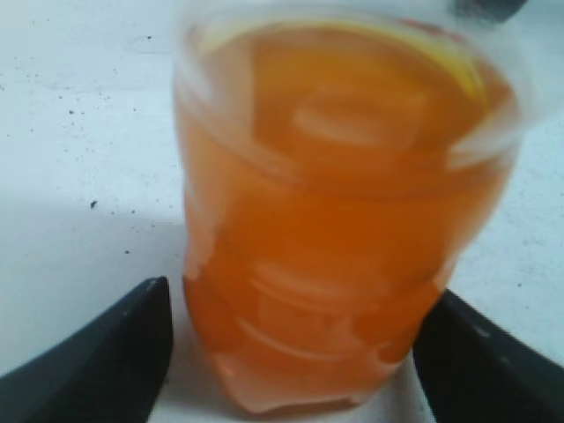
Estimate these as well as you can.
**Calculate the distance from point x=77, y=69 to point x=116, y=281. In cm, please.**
approx. 12.1 cm

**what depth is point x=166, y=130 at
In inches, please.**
approx. 7.3 in

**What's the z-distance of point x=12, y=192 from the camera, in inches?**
approx. 6.3 in

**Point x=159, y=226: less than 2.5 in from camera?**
no

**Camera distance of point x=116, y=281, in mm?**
approx. 139 mm

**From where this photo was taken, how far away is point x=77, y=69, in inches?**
approx. 8.2 in

